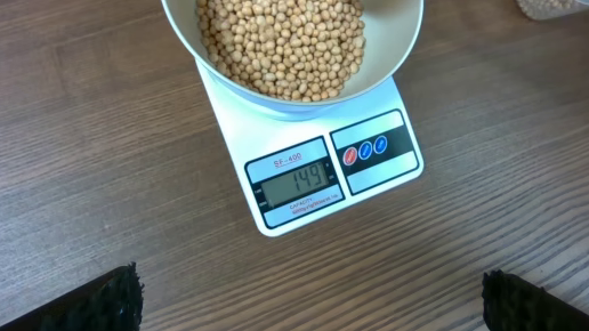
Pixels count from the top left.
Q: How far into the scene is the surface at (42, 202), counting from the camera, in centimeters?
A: 28.7 cm.
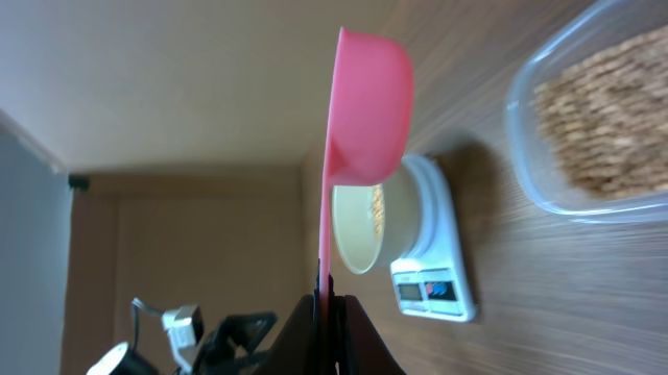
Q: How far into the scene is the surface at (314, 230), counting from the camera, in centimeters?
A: 104.2 cm.
